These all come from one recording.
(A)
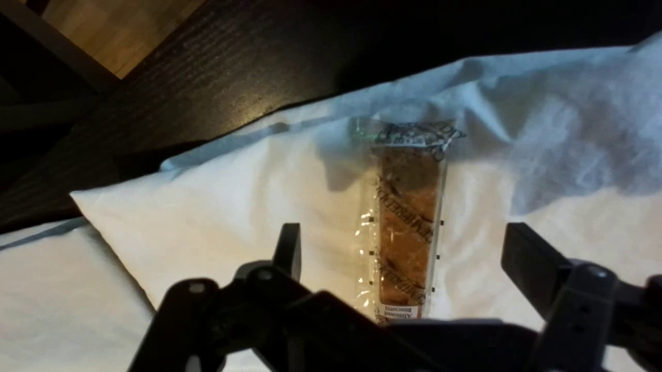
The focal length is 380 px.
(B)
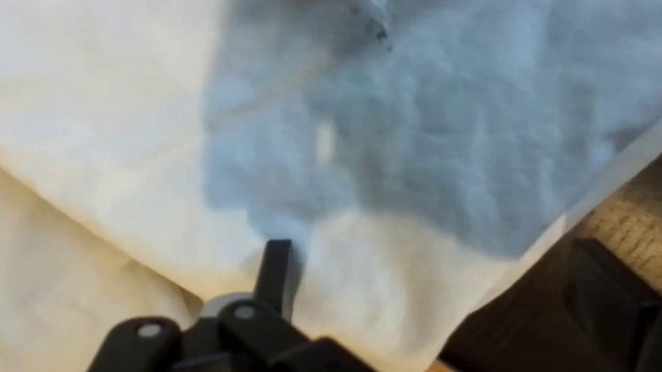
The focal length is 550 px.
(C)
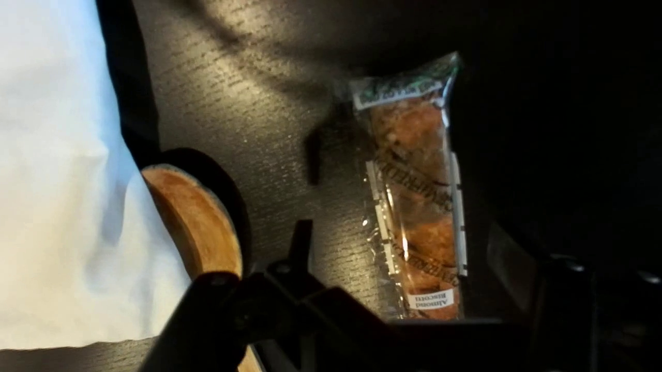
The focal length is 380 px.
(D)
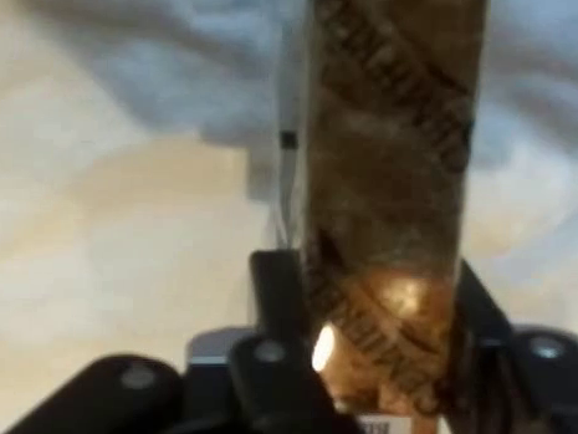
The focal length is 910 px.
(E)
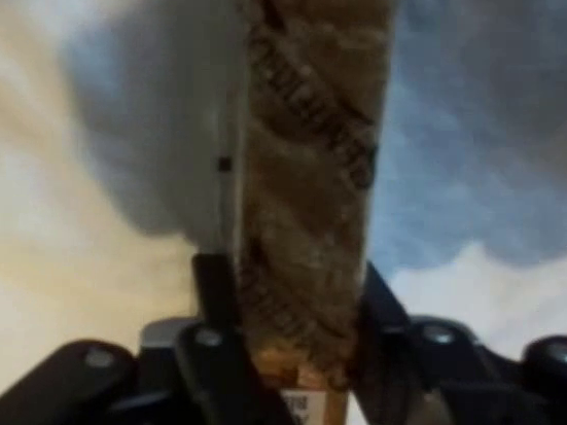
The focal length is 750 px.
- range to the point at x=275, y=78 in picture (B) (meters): 0.150
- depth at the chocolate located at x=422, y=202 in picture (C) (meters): 0.146
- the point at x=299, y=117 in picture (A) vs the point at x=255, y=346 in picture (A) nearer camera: point at x=255, y=346 in picture (A)
